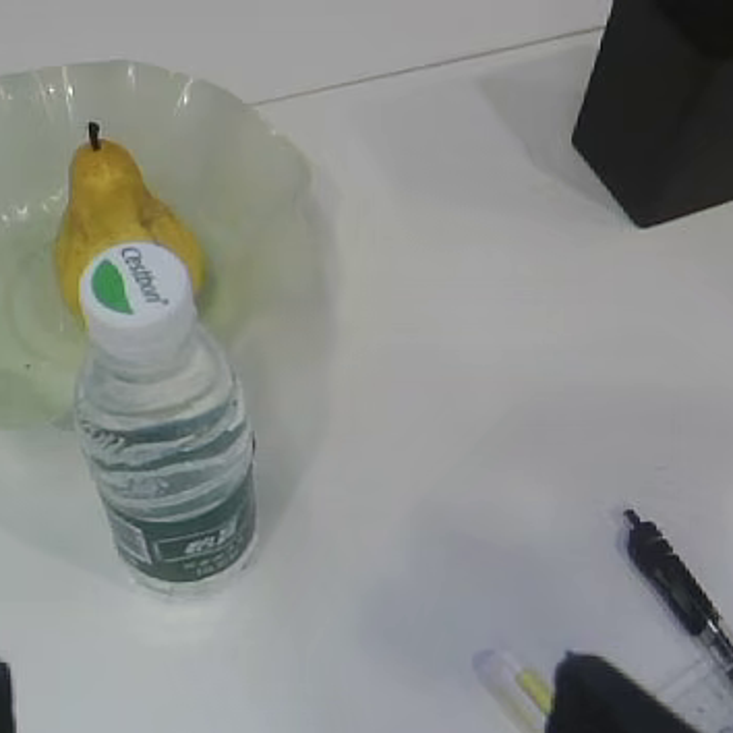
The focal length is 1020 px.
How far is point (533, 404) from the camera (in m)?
0.47
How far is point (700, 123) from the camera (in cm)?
47.1
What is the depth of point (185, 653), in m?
0.42
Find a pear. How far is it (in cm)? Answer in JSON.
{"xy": [114, 208], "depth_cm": 44.1}
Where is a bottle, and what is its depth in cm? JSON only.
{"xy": [160, 404], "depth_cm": 31.4}
